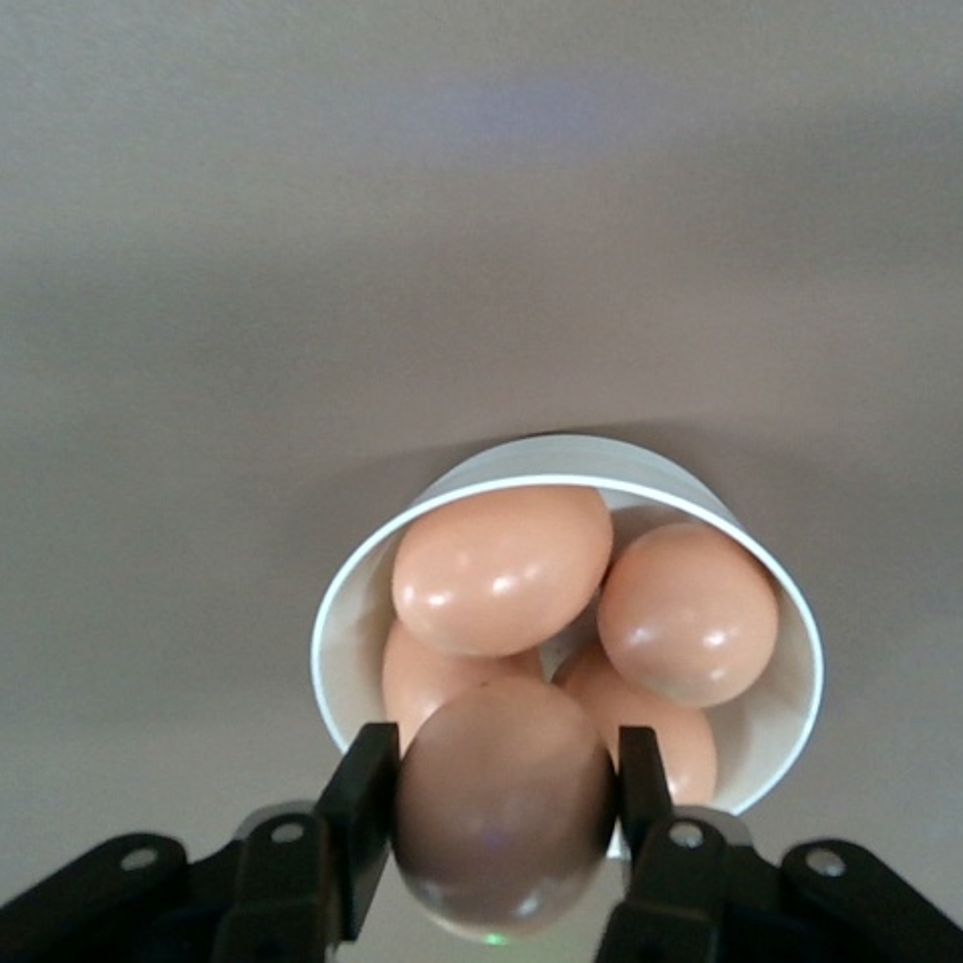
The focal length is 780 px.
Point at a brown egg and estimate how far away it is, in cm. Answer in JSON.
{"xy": [690, 603], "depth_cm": 17.4}
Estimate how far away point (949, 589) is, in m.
0.218
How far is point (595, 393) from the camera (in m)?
0.195
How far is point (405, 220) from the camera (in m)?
0.176
